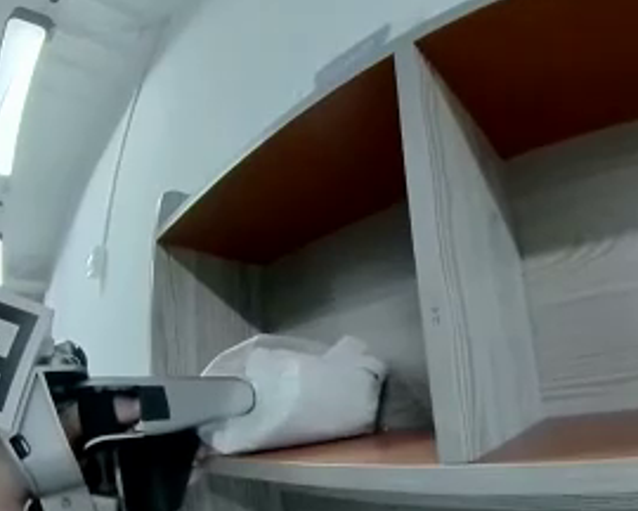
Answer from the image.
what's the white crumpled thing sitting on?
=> it's sitting on a reddish-brown shelf in a grey wood-grain unit.
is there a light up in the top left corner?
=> yes, a bright white one
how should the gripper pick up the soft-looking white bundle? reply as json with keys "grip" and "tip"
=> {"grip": "gentle, around the middle", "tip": "close slowly so it doesn't get crushed or torn, then lift it clear before pulling back"}
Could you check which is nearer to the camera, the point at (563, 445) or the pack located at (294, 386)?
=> The point at (563, 445).
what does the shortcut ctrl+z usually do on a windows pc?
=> undoes the last action
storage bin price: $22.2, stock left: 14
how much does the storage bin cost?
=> the storage bin costs $22.2.
